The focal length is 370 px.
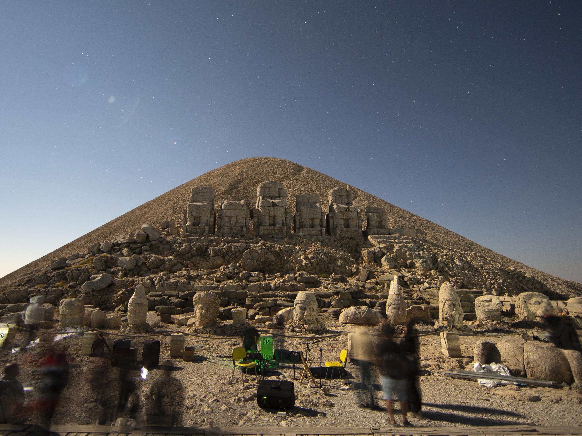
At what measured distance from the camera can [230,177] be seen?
58.4 m

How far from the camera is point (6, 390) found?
14.0ft

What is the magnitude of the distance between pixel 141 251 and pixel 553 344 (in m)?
15.9

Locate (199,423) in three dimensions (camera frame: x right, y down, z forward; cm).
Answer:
(-128, 286, 509)

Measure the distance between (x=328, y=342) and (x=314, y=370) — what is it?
2845 mm

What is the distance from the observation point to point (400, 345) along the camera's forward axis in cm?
502

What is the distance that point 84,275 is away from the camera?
15.4 m

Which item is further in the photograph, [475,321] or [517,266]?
[517,266]

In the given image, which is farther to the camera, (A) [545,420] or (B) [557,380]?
(B) [557,380]

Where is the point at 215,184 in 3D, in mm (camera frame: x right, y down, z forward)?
(-11451, -5046, 55713)

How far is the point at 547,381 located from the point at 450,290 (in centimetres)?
523

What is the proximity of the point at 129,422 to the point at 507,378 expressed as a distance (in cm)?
615

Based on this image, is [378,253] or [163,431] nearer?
[163,431]

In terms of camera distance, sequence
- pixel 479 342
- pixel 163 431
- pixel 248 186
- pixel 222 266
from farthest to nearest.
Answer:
pixel 248 186
pixel 222 266
pixel 479 342
pixel 163 431

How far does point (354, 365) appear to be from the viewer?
7068mm

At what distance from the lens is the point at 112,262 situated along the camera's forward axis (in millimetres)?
16449

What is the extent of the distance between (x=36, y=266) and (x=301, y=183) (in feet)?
119

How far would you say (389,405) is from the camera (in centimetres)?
491

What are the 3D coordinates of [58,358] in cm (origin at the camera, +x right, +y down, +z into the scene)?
(-326, 198, 506)

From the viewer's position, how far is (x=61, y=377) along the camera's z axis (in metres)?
5.09

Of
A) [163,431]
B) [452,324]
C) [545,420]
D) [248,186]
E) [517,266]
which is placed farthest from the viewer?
[248,186]

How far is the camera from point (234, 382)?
6.88 m

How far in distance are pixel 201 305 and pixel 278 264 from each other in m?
6.55
